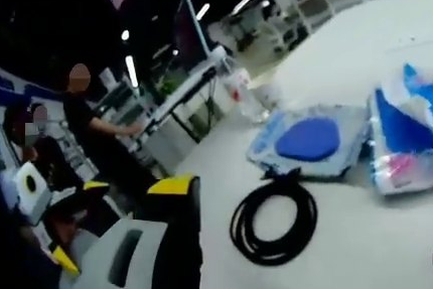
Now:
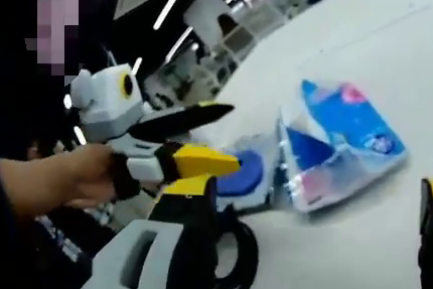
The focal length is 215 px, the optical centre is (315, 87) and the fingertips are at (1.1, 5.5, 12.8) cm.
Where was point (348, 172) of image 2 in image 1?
out of view
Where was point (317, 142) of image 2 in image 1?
[423, 129]
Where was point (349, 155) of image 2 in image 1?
out of view
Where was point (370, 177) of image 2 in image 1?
out of view
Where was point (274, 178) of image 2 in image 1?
[359, 153]
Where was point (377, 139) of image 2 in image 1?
out of view
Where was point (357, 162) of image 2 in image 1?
out of view
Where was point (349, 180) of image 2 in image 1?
out of view
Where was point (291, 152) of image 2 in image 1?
[380, 131]
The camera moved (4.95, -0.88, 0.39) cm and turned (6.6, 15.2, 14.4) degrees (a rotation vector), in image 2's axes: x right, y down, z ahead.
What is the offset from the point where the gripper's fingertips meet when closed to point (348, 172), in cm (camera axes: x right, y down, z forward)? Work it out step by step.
Match in image 1: out of view, so can't triangulate
Depth by eye ~ 14.7 cm
Right of the camera ~ 2.4 cm
Down from the camera ~ 6.3 cm
From the fingertips = (right, down, depth) - fingertips = (2.4, 6.3, 14.7) - (1.1, 5.5, 12.8) = (1.3, 0.8, 1.9) cm
Between the fingers? no
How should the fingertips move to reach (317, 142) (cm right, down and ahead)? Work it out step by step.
Match in image 1: (423, 129)
Lens distortion: too large to triangulate
Depth by eye ~ 16.6 cm
Right of the camera ~ 0.2 cm
Down from the camera ~ 4.4 cm
From the fingertips = (right, down, depth) - fingertips = (0.2, 4.4, 16.6) - (1.1, 5.5, 12.8) = (-0.9, -1.1, 3.8) cm
Between the fingers? no
